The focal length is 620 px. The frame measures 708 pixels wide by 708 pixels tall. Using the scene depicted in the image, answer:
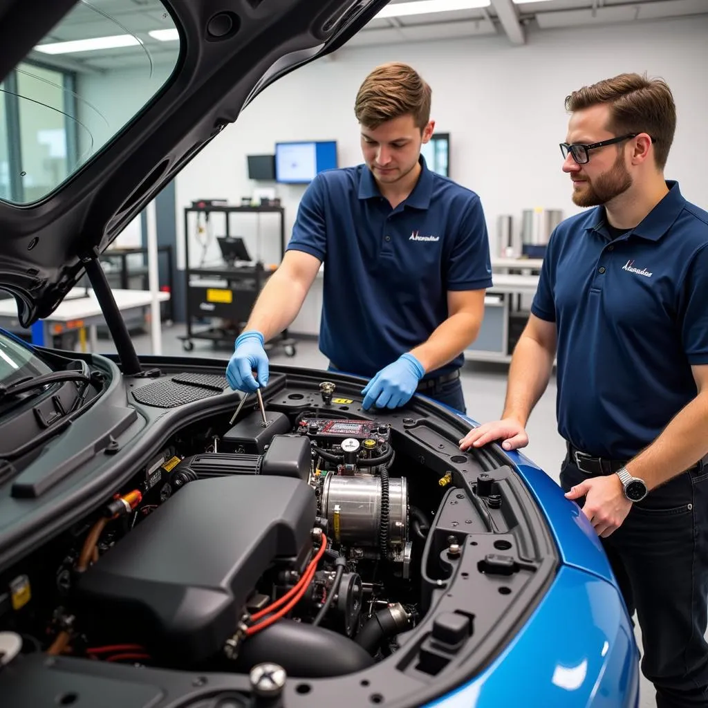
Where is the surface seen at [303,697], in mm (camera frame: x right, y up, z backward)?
(-60, -403, -726)

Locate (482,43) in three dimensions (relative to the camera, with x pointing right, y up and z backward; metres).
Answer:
(1.30, 3.15, -6.27)

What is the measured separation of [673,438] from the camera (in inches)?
53.6

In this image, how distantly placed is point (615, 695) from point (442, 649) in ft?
0.77

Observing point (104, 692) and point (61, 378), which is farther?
point (61, 378)

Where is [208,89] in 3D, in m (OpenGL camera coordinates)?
(-0.31, 0.56, -1.31)

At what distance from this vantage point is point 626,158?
1.50 m

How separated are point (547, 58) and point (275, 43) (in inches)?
224

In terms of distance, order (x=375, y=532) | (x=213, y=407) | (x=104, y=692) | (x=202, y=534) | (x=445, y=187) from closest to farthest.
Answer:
(x=104, y=692) → (x=202, y=534) → (x=375, y=532) → (x=213, y=407) → (x=445, y=187)

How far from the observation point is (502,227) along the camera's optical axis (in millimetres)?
6379

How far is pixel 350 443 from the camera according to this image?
1396mm

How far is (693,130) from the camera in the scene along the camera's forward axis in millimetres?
5773

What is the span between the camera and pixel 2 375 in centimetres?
130

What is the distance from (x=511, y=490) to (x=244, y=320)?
5.64 metres

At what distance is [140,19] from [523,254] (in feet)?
18.4

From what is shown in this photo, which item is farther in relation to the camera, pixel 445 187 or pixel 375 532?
pixel 445 187

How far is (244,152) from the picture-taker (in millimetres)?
7473

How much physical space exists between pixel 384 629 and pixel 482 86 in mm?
6307

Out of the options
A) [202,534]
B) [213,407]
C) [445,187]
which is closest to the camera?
[202,534]

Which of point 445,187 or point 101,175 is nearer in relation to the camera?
point 101,175

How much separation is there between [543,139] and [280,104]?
9.82 ft

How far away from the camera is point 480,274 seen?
2.05 metres

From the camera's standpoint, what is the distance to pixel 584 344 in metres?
1.61
